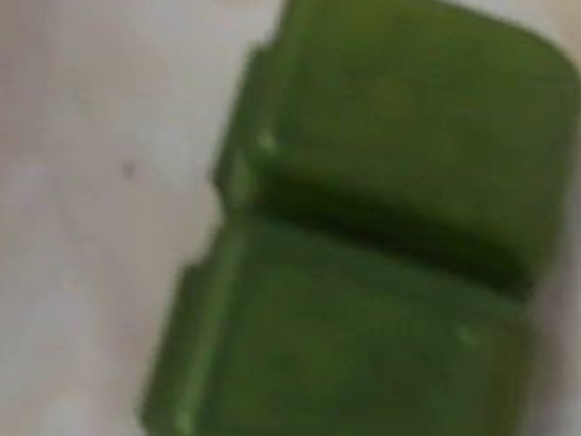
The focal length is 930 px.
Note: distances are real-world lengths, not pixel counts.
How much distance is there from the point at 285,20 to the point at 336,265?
0.028 m

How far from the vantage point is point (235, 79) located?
121 millimetres

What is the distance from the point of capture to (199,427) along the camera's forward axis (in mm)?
84

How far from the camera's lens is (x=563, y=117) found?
0.102 metres

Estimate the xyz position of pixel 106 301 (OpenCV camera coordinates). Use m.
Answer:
(-0.022, 0.010, 0.111)

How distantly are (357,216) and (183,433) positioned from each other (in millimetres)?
29

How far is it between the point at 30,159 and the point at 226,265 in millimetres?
39

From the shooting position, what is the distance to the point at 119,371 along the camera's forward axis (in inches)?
4.29

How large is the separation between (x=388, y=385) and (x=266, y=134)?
28 millimetres

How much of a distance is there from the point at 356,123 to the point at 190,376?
0.031m

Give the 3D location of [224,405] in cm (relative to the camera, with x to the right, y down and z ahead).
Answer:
(-0.6, 1.7, 8.4)

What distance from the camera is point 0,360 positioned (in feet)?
0.354

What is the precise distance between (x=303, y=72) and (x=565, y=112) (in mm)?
30

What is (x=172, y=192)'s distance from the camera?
0.380ft

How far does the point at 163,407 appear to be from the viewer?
0.286 ft

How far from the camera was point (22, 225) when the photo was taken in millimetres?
113

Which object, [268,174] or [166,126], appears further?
[166,126]

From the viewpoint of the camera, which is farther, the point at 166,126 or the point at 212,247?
the point at 166,126

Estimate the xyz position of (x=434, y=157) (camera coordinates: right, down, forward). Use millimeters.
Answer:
(15, -6, 97)

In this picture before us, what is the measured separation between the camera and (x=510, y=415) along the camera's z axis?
9.1 cm

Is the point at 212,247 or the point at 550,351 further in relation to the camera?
the point at 550,351
